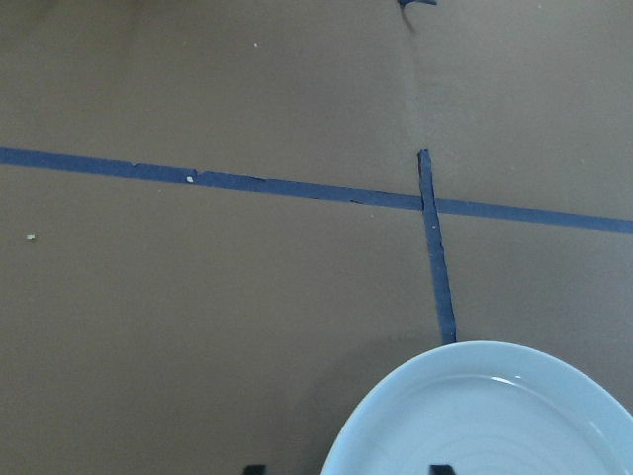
- is the point at x=360, y=391 more distant from the lens than the point at x=504, y=318
- no
- Compared to the point at x=210, y=446, how much farther from the lens is the point at x=30, y=54? Answer in centimetres.
- Seen from the camera, the point at x=30, y=54 lies further off than the point at x=210, y=446 by about 5.8 cm.
- Pick the farther one: the point at x=546, y=230 or the point at x=586, y=108.
- For the point at x=546, y=230 versus the point at x=586, y=108, the deeper object is the point at x=586, y=108.
